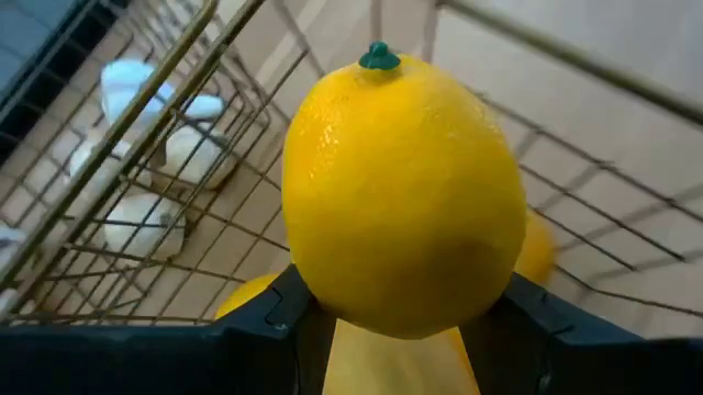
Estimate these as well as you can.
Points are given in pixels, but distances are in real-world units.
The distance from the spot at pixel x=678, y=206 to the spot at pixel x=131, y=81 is 34.8 cm.
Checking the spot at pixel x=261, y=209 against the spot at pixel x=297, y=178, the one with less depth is the spot at pixel x=297, y=178.
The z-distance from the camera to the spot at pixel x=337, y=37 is 27.3 cm.
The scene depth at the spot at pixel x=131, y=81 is 22.8 cm.
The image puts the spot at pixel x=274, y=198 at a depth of 25.2 cm.
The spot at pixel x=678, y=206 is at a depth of 21.1 cm.
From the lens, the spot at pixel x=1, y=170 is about 29.3 cm away.
